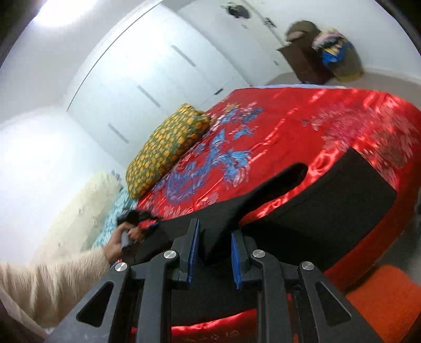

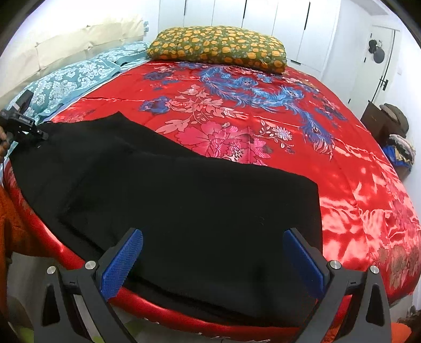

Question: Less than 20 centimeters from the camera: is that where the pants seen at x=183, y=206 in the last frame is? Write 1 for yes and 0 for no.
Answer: 1

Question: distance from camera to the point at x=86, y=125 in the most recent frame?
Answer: The camera is 26.1 centimeters from the point at x=86, y=125 in the most recent frame.

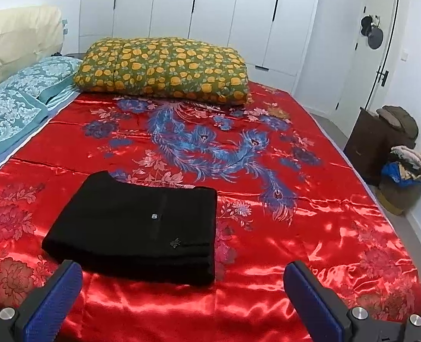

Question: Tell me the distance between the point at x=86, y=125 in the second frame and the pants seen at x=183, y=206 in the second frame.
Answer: Just about 28.5 centimeters.

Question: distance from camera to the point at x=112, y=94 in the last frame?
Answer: That's 107.4 centimeters.

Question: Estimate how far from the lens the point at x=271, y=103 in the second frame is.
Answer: Maybe 44.7 centimeters.

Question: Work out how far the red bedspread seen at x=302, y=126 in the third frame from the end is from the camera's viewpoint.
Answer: Maybe 37.4 centimeters.

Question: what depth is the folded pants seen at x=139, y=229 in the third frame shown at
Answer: 39.5 centimeters or so.

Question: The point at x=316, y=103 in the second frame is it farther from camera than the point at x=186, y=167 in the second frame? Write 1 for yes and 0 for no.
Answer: 1

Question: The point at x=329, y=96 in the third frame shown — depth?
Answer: The depth is 278.7 centimeters.

